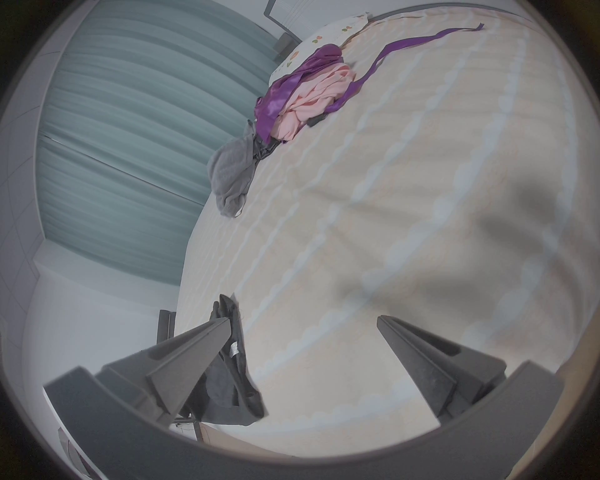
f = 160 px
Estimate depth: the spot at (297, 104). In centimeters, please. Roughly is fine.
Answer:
27 cm
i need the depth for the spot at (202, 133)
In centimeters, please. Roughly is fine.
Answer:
113 cm
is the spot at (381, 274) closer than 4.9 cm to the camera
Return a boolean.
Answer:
false
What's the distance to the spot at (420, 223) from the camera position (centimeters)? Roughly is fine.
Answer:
10 cm
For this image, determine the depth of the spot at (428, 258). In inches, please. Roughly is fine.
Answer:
4 in
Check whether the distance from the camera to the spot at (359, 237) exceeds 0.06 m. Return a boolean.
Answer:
true
